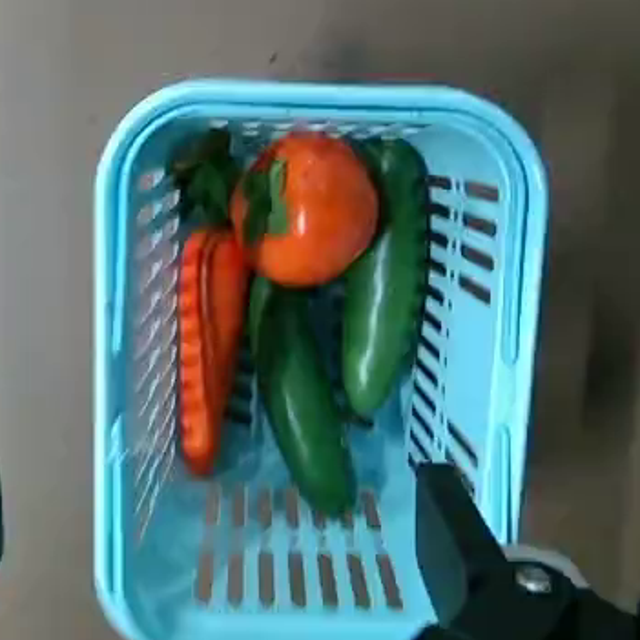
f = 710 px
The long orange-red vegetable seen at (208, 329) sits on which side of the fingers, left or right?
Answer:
Left for the long orange-red vegetable seen at (208, 329).
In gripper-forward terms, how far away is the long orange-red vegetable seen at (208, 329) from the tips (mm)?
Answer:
Close to 270 mm.
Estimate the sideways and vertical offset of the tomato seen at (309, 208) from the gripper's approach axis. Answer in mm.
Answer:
The alignment correction needed for the tomato seen at (309, 208) in the gripper's own frame is 38 mm to the right and 36 mm up.
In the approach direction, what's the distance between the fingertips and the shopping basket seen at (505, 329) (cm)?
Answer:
Still 17.1 cm.
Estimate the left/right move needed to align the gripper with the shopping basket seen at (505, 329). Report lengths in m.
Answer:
Around 0.126 m to the right.
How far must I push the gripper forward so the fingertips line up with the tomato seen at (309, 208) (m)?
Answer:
Approximately 0.226 m.
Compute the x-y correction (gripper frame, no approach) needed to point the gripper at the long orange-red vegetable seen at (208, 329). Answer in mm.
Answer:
Go 19 mm to the left and 42 mm down.
